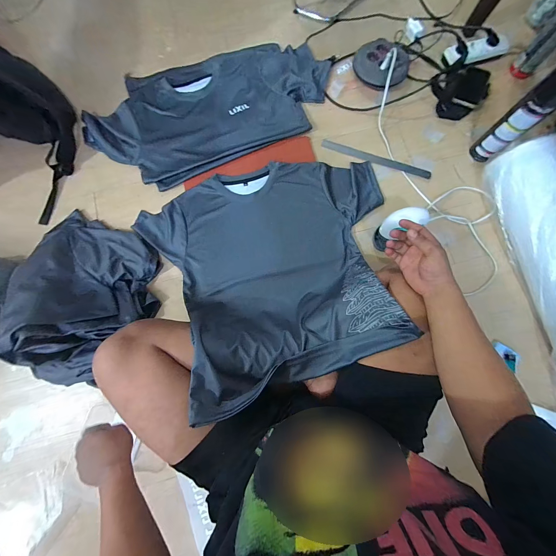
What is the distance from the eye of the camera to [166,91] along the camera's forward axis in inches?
29.73

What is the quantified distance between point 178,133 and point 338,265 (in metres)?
0.609

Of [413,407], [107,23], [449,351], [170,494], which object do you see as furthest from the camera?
[107,23]

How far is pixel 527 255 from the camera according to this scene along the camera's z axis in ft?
2.014

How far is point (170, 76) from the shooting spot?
777 mm

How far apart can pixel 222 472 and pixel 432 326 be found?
0.443m

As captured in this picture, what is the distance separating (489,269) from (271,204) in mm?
614

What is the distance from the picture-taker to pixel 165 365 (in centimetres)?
41.5

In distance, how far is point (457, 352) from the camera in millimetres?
397

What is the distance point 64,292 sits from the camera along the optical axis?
0.532 metres

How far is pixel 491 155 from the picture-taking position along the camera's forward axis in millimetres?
679

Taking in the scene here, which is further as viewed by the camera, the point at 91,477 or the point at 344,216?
the point at 344,216

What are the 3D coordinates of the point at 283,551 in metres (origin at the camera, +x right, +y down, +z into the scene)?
(0.005, 0.245, 0.221)

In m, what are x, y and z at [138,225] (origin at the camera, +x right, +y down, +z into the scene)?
(-0.380, -0.142, 0.669)

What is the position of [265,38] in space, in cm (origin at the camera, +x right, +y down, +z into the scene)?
(-4.1, -78.6, 80.8)

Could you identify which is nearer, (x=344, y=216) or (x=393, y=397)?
(x=393, y=397)

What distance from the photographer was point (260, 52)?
771mm

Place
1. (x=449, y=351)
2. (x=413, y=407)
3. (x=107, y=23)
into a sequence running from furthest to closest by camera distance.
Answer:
1. (x=107, y=23)
2. (x=413, y=407)
3. (x=449, y=351)

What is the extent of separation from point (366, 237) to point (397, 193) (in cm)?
16.4

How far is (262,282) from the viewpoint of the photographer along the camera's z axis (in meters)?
0.672

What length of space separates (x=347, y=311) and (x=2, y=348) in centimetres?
65.7

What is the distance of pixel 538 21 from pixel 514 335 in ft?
3.321
